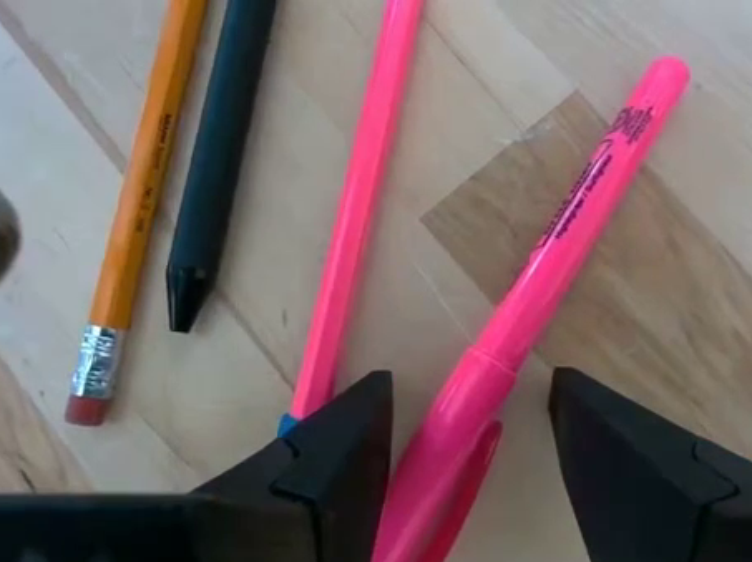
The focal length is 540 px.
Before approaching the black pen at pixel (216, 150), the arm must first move 5 centimeters to the left and 5 centimeters up.
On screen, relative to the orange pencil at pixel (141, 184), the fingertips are lower.
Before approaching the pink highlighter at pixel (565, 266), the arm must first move 2 centimeters to the right and 3 centimeters up.
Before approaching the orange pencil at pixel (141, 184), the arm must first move 7 centimeters to the left and 4 centimeters up.
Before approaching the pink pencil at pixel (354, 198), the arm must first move 2 centimeters to the left and 4 centimeters up.
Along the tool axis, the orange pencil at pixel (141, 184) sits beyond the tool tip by 1 centimeter.
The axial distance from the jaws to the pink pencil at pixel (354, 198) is 1 centimeter.
